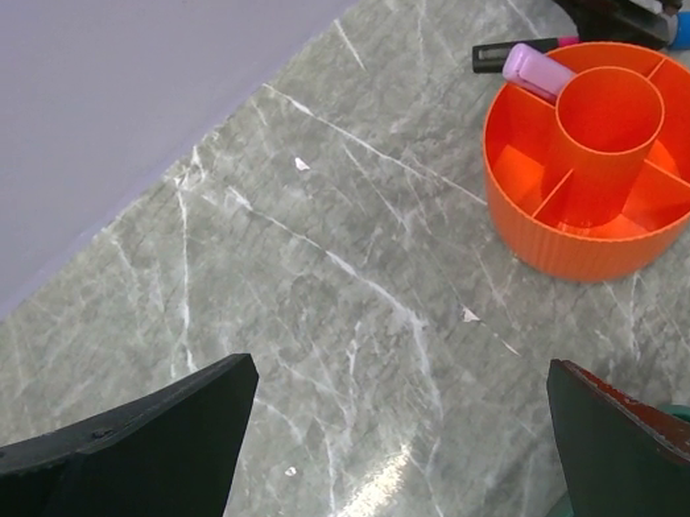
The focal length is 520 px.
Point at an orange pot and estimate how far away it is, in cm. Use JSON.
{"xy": [602, 173], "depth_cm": 31.2}
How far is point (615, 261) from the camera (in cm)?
33.3
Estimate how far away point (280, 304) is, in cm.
41.7
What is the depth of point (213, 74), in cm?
43.5
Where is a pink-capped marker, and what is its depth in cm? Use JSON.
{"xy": [529, 67], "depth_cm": 33.0}
